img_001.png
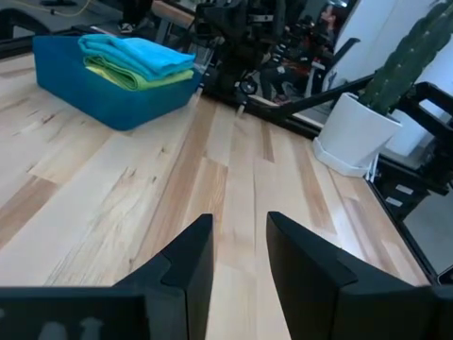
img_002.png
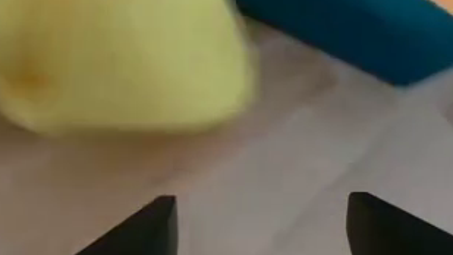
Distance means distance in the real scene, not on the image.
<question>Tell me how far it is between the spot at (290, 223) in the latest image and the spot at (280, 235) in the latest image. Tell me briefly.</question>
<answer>It's about 0.010 m.</answer>
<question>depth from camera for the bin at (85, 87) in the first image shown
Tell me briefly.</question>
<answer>Roughly 0.425 m from the viewpoint.</answer>
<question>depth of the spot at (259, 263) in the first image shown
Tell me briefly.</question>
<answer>The depth is 0.336 m.</answer>
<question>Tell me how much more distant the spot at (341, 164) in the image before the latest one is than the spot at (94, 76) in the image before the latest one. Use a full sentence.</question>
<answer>The spot at (341, 164) in the image before the latest one is farther by 0.242 m.</answer>
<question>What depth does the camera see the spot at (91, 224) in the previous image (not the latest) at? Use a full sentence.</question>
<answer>The spot at (91, 224) in the previous image (not the latest) sits about 0.284 m away.</answer>
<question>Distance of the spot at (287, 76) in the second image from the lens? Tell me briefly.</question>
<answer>Its depth is about 0.275 m.</answer>
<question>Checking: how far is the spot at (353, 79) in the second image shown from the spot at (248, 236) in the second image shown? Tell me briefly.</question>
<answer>Roughly 0.148 m in a straight line.</answer>
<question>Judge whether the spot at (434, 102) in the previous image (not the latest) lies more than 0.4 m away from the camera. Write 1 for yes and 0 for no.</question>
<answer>1</answer>
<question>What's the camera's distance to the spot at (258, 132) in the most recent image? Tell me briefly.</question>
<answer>I'd estimate 0.241 m.</answer>
